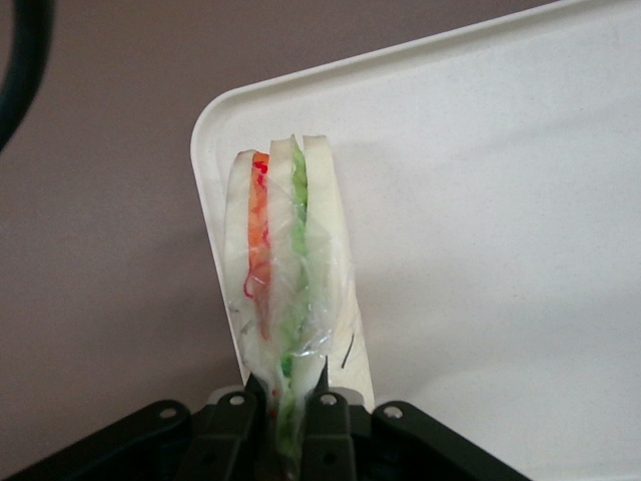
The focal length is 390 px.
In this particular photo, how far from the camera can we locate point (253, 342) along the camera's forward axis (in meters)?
0.13

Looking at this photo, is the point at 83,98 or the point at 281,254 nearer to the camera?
the point at 281,254

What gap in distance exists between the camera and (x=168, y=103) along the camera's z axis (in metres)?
0.23

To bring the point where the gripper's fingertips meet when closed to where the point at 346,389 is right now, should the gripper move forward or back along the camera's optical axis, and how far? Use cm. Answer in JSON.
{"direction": "back", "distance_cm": 2.9}

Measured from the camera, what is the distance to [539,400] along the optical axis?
21.8cm

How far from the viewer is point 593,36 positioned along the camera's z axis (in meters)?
0.20

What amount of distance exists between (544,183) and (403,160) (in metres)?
0.07

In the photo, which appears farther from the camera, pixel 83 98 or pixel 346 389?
pixel 83 98

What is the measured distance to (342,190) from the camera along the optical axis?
0.22 metres

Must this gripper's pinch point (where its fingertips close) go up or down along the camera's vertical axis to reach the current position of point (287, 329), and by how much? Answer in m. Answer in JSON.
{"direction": "up", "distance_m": 0.025}

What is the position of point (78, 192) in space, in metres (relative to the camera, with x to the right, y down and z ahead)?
(-0.156, -0.034, 0.246)

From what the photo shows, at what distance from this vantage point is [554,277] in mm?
210

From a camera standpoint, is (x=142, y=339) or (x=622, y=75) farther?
(x=142, y=339)

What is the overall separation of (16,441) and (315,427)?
0.29m

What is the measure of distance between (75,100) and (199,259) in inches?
4.95

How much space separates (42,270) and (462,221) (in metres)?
0.27

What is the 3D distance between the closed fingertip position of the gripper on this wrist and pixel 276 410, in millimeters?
40

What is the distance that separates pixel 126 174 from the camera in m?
0.24

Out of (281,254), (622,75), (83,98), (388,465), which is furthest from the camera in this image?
(83,98)

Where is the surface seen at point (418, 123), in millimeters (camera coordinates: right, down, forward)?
(52, -66, 211)

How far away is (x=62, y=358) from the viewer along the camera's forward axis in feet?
0.86

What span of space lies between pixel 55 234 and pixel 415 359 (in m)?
0.24

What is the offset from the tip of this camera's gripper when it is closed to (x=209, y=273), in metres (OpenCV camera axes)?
(-0.058, -0.036, 0.076)

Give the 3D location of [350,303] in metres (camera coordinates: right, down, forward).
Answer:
(0.010, 0.022, 0.149)

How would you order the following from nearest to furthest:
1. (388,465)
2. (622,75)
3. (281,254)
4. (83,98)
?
1. (388,465)
2. (281,254)
3. (622,75)
4. (83,98)

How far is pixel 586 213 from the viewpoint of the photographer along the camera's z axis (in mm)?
204

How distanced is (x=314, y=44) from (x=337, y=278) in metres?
0.15
